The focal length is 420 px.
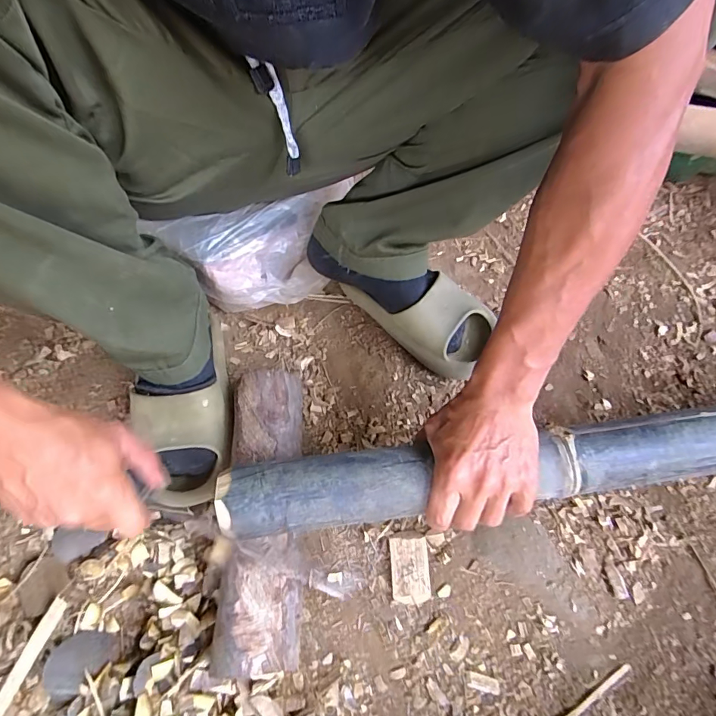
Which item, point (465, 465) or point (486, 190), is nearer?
point (465, 465)

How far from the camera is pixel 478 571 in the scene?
1.296ft

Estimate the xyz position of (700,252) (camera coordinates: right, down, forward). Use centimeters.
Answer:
(48.0, -14.8, 59.0)

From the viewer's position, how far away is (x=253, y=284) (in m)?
0.495

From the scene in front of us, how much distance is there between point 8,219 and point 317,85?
0.253 metres

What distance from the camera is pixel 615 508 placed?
428 mm

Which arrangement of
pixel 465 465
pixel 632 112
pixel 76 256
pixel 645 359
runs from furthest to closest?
pixel 645 359, pixel 465 465, pixel 76 256, pixel 632 112

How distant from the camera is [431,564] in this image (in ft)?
1.337

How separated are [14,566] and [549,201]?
592 mm

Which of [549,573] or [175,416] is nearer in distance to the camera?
[549,573]

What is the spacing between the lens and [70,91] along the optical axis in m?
0.222

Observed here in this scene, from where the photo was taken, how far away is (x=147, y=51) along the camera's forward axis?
9.60 inches

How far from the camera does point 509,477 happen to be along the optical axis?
335 millimetres

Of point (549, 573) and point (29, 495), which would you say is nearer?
point (29, 495)

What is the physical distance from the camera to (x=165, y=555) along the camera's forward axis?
0.415 m

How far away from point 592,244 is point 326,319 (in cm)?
34.5

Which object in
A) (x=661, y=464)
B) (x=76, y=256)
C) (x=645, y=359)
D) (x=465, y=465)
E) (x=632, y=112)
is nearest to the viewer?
(x=632, y=112)

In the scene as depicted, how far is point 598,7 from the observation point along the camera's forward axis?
8.27 inches

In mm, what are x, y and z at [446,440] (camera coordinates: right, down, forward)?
(74, 69, 352)

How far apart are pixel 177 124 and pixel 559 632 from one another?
0.510 metres

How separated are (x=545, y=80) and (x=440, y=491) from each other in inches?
12.98

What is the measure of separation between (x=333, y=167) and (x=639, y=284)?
43.9 cm

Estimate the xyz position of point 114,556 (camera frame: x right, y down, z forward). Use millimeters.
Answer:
(-243, 199, 421)
